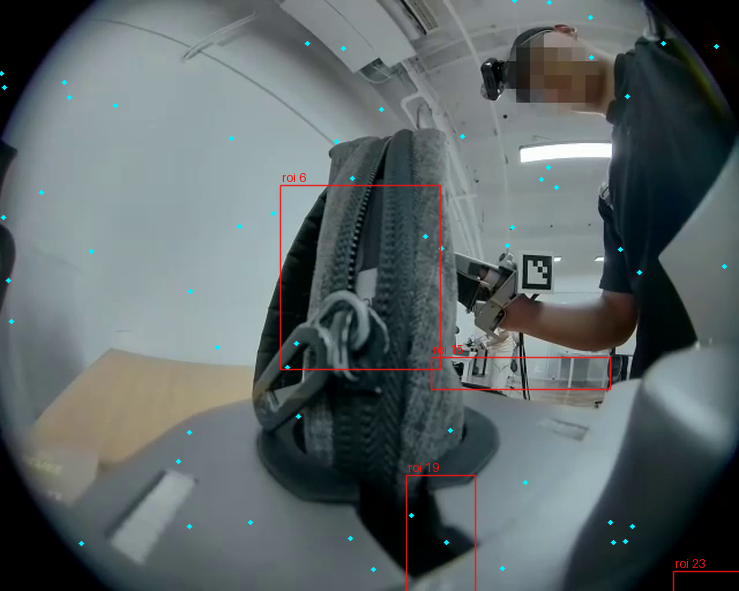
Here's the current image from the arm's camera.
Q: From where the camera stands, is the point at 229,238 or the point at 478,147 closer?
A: The point at 229,238
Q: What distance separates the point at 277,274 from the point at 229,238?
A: 25.2 cm
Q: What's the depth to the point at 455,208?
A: 208.1 cm
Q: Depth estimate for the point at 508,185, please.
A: 228.7 cm
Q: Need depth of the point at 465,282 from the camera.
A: 28.0 cm
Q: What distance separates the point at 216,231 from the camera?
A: 50.6 cm
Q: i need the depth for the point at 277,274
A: 72.1 cm
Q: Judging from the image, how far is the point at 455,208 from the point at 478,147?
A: 106.4 cm
